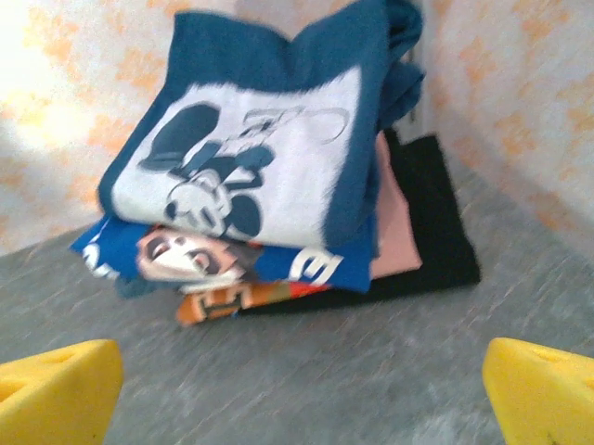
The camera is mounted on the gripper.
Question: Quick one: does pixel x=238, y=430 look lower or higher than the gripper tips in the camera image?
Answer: lower

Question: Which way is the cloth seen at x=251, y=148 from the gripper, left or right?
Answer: left

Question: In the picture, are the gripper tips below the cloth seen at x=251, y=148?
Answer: yes

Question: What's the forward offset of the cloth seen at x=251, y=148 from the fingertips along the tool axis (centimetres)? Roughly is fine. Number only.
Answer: 17

